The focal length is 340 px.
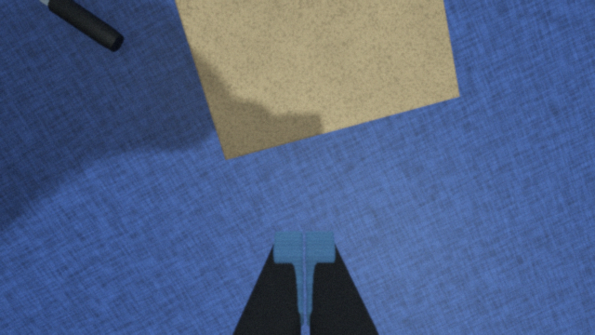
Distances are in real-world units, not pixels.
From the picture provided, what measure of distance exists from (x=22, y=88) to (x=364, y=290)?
24.9 centimetres

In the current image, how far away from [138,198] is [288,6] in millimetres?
150

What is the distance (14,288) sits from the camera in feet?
0.741

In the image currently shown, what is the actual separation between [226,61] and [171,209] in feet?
0.371

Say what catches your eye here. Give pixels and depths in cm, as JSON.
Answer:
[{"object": "box", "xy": [314, 64], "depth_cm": 14.8}, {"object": "plug", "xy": [86, 22], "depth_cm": 18.6}]

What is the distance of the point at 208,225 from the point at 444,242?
15.7 centimetres

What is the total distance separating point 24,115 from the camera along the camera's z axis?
0.670ft

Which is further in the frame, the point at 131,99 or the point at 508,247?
the point at 508,247

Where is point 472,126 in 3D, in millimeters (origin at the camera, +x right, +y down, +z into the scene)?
(109, -26, 211)

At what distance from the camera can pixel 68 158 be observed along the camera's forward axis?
0.210m

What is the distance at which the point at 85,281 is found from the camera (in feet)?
0.741

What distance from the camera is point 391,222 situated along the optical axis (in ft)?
0.729

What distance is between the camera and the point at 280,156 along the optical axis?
212 millimetres

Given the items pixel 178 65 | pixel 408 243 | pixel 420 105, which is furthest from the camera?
pixel 408 243

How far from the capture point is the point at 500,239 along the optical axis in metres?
0.226

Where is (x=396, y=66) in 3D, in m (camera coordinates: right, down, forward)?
(0.044, -0.045, 0.149)

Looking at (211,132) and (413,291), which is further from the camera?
(413,291)

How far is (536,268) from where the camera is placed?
0.231m
